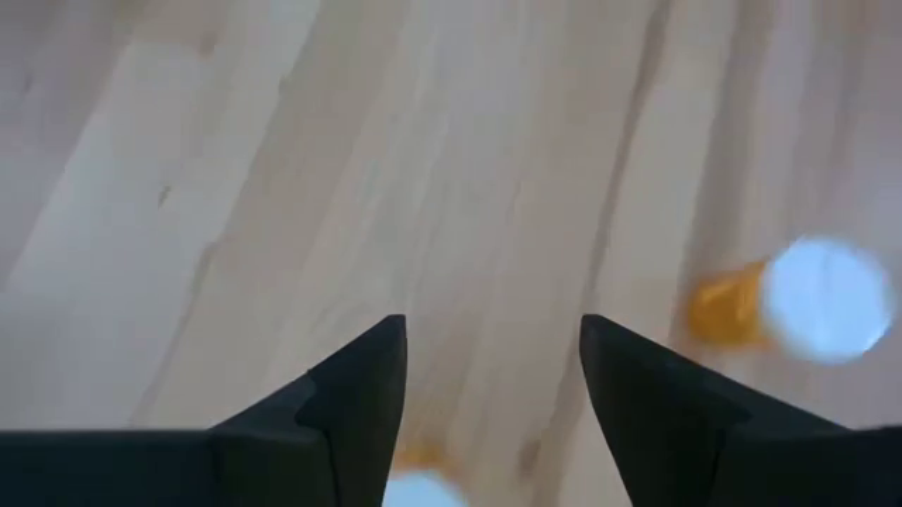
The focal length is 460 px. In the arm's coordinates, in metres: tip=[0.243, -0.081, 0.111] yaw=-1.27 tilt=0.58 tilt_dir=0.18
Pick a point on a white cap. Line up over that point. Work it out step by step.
White cap: pixel (825, 296)
Where the gripper would land: (456, 351)
Error right in the picture ≈ 0.139 m
Error up in the picture ≈ 0.019 m
Picture right, in the arm's axes = (cos(yaw), sin(yaw)) = (cos(-1.27), sin(-1.27)) = (0.296, -0.955)
Picture up, in the arm's axes = (-sin(yaw), cos(yaw)) = (0.955, 0.296)
Move = error right × picture right + error up × picture up = 0.139 × (0.296, -0.955) + 0.019 × (0.955, 0.296) = (0.059, -0.127) m
Target = tip + move = (0.243, -0.081) + (0.059, -0.127) = (0.302, -0.208) m
Length of the move = √(0.059² + (-0.127)²) = 0.140 m
Lined up already (within 0.02 m)? 0.140 ≥ 0.02, so no
